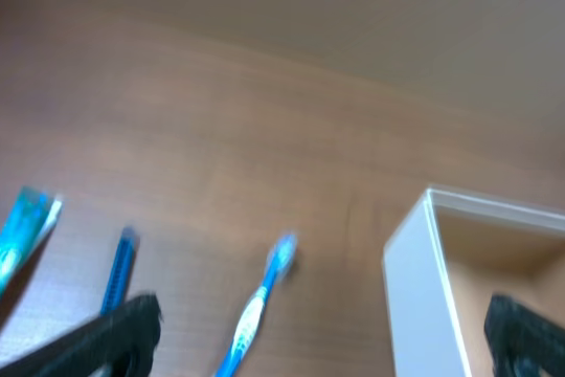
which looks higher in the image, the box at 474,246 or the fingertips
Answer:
the box at 474,246
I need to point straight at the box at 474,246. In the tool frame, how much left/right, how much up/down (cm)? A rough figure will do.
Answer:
16 cm to the right; 14 cm down
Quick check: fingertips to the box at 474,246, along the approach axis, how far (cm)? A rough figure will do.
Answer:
approximately 22 cm
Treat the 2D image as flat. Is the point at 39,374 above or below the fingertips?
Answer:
below
